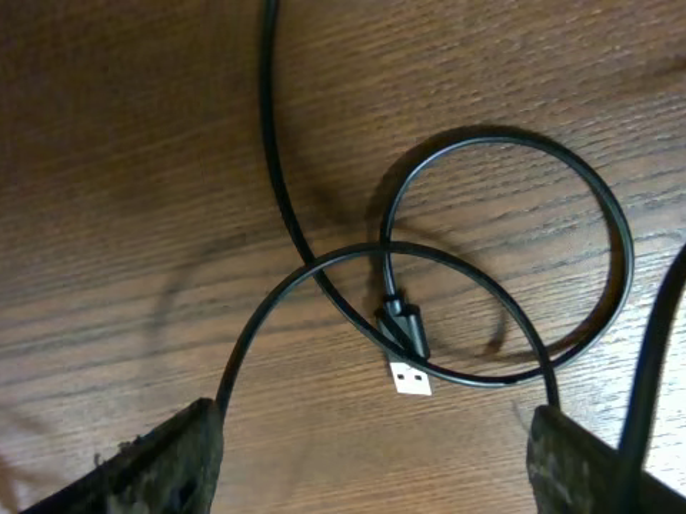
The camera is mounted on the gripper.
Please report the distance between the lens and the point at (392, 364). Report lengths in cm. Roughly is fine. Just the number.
15
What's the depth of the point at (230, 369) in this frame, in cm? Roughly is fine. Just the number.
16
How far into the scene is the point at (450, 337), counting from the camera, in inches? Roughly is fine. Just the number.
6
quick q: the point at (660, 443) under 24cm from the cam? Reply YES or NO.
YES
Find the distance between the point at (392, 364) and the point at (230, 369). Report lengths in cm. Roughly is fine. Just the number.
5
